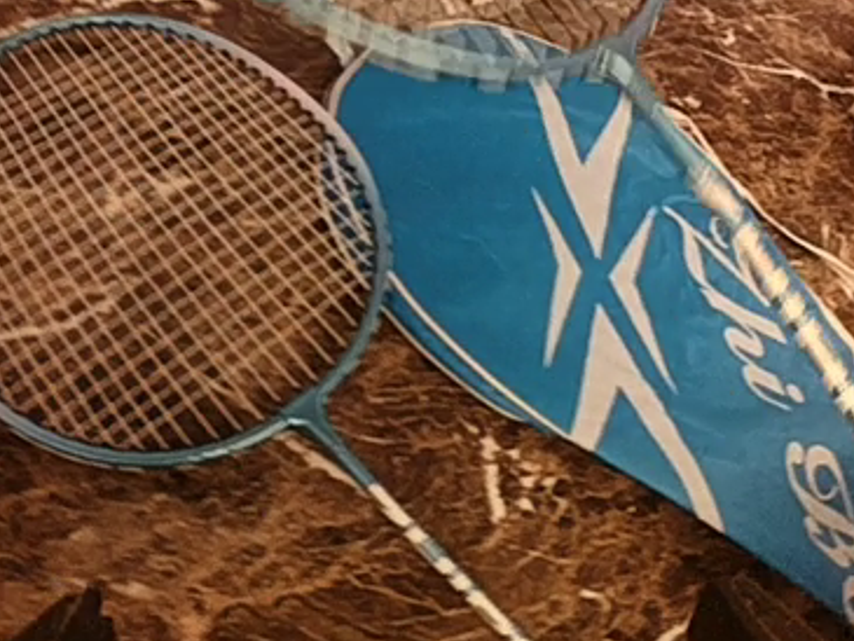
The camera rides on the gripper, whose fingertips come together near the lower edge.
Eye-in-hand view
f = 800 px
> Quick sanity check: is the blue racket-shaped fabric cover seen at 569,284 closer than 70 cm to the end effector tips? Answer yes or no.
yes
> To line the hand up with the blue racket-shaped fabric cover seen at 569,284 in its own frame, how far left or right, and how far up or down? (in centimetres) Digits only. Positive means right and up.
[8.2, -10.0]
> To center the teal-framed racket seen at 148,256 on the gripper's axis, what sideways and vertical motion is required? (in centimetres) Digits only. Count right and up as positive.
[-10.9, -6.7]
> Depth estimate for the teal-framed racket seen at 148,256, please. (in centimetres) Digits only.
33.5
